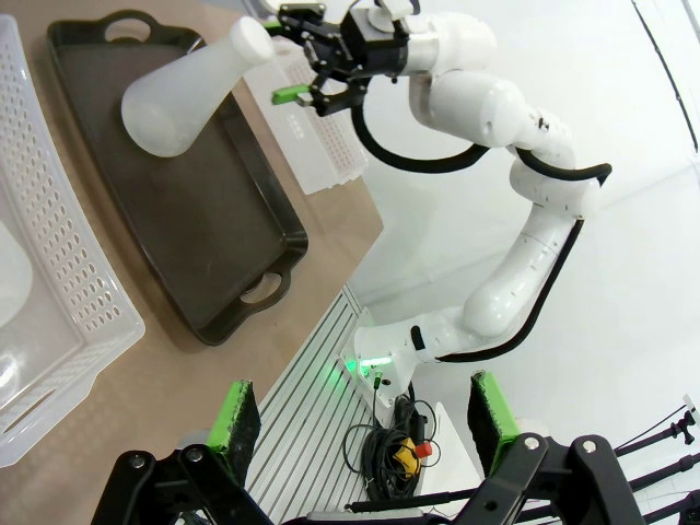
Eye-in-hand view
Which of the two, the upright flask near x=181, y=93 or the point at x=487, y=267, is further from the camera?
point at x=487, y=267
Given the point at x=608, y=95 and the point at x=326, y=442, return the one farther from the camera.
point at x=608, y=95
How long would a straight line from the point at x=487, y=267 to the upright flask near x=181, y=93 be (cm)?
156.3
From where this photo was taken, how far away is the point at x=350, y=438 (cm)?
82.5
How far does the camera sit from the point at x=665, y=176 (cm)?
127.7
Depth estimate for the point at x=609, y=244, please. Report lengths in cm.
148.2
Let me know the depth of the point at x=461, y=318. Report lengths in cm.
88.6
